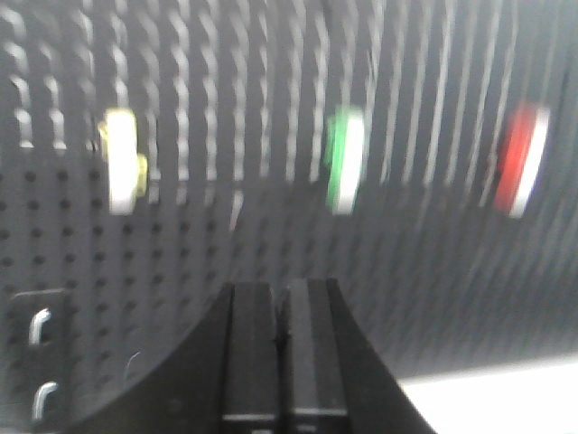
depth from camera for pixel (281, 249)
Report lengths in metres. 0.304 m
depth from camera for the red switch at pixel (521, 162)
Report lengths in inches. 13.1 in
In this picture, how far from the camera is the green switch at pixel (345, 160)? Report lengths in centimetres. 27.5 cm
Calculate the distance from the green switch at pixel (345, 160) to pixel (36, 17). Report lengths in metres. 0.184 m
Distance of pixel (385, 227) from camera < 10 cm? nope
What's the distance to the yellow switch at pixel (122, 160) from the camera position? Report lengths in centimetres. 24.1 cm
